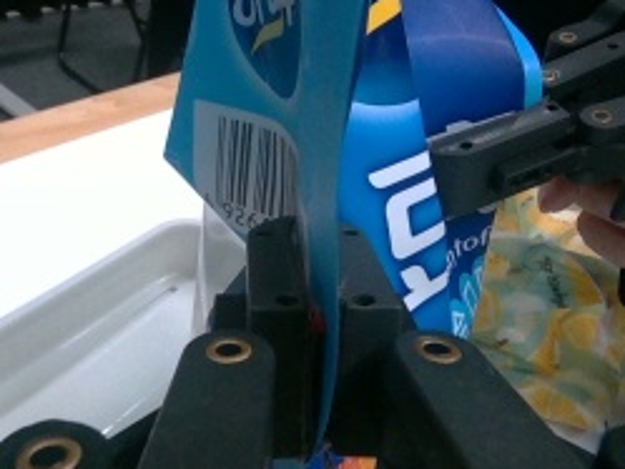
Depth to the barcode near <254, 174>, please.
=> 128 mm.
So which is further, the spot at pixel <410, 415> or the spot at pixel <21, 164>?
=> The spot at pixel <21, 164>.
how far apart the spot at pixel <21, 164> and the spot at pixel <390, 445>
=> 378 mm.
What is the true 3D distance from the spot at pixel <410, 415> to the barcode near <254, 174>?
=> 75 mm.
